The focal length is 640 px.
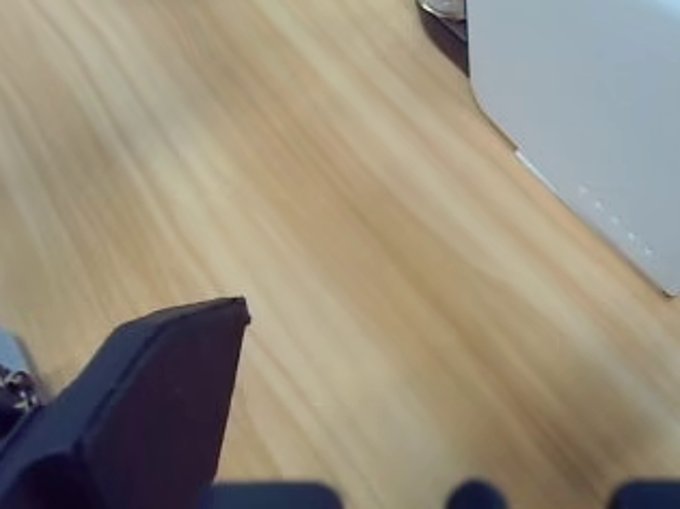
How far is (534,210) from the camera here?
33.6 centimetres

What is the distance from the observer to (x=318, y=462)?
28.4 cm

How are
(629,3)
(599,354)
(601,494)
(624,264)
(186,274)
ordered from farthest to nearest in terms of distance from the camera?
1. (186,274)
2. (624,264)
3. (599,354)
4. (601,494)
5. (629,3)

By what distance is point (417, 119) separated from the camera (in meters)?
0.387

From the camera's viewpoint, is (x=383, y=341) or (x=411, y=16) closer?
(x=383, y=341)

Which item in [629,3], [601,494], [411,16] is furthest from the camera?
[411,16]

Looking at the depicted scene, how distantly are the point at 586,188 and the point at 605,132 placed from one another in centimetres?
4.5

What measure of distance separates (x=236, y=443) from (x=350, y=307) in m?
0.083

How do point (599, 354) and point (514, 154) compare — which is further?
point (514, 154)

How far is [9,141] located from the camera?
17.12 inches

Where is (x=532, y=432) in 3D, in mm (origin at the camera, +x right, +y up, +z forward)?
(84, -79, 270)

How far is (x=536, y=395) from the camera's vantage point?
0.279m

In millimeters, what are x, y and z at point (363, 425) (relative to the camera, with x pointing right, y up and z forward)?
(10, -78, 289)

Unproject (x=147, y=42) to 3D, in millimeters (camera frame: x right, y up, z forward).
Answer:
(-119, 135, 466)

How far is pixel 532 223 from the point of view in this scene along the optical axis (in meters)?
0.332

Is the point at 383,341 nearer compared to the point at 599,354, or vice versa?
the point at 599,354

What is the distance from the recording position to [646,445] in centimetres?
25.6

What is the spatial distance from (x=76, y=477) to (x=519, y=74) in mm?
291

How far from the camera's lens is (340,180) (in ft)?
1.222

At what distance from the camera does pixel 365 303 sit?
1.066ft

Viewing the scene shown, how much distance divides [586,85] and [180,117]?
24.8 centimetres

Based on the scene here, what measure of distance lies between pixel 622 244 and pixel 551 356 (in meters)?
0.071

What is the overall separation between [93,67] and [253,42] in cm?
10.1
